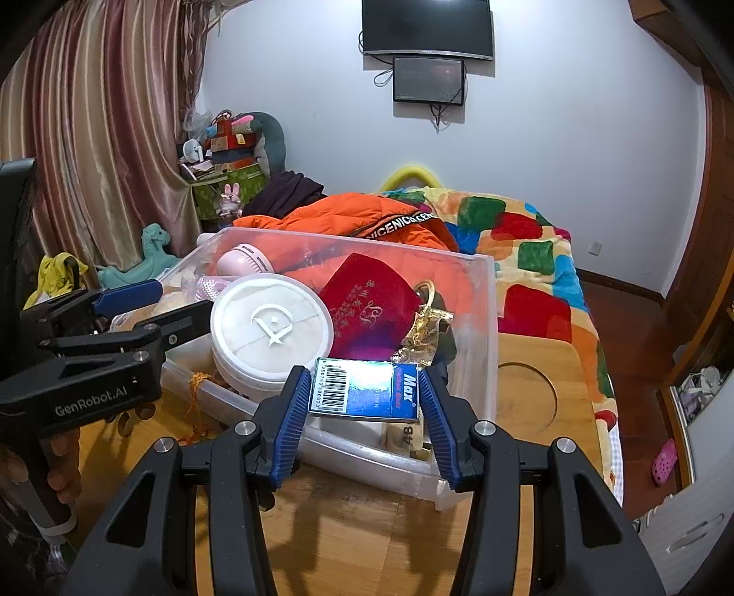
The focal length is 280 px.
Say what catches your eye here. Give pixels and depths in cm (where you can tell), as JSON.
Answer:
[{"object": "red pouch", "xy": [367, 307], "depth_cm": 17.3}, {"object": "round white lidded tub", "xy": [271, 328], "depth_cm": 13.4}, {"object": "table", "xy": [542, 367], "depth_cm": 21.0}, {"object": "clear plastic bin", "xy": [486, 321]}, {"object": "barcode", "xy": [332, 388], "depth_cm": 11.5}]

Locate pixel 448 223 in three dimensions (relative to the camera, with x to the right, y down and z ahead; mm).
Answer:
(278, -259, 847)

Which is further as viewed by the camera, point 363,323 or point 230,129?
point 230,129

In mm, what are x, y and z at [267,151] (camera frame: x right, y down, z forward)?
(-606, -987, 1574)

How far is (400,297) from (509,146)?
1658mm

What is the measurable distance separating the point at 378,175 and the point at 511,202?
1057 mm

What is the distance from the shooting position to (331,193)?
1.804m

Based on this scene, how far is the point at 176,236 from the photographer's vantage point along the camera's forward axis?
1.611 metres

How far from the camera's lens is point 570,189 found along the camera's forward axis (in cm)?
128.1

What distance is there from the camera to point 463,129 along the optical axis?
1.323m

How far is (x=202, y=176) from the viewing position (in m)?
1.496

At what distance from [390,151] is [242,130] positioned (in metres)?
0.940

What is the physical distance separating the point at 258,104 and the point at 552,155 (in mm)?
1928

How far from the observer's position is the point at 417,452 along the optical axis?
0.493 feet

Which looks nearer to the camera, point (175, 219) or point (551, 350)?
point (551, 350)

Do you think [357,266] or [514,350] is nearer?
[357,266]

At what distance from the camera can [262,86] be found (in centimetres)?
143.1

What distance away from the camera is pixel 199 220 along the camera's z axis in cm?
166.7
